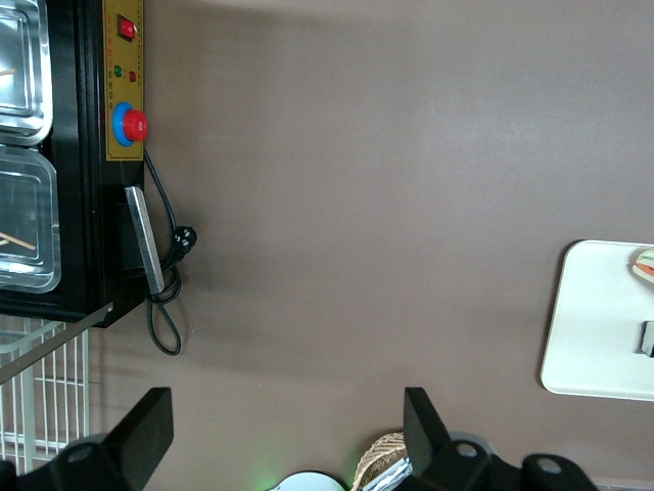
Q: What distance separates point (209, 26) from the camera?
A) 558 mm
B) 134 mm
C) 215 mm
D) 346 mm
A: A) 558 mm
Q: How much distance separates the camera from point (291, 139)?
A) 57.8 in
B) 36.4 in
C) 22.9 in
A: C) 22.9 in
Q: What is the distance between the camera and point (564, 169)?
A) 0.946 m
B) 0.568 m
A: B) 0.568 m
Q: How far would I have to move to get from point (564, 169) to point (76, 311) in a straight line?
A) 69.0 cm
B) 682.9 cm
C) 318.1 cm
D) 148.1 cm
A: A) 69.0 cm
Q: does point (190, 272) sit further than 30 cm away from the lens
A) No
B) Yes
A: B) Yes
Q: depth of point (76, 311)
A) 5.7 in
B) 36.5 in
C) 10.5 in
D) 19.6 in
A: D) 19.6 in
